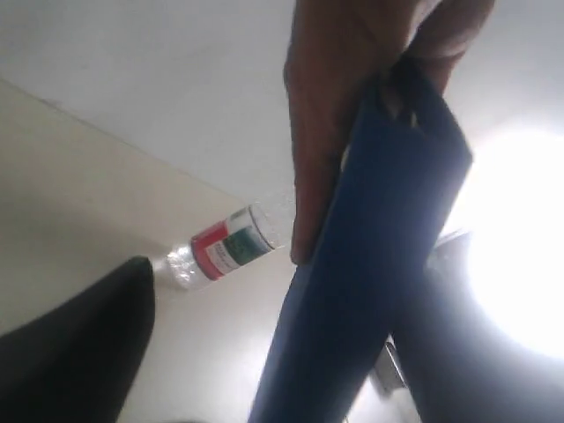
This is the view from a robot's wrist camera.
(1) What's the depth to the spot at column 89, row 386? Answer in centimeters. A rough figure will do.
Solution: 8 cm or so.
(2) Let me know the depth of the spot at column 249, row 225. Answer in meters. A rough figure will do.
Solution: It's roughly 0.52 m from the lens.
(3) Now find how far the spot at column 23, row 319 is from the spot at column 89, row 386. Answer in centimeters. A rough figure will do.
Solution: About 30 cm, straight-line.
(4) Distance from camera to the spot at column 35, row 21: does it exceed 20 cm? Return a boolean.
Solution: true
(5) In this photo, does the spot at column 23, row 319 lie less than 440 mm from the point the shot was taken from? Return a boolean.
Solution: true
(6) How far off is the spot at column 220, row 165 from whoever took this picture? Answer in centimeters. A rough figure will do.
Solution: Roughly 74 cm.
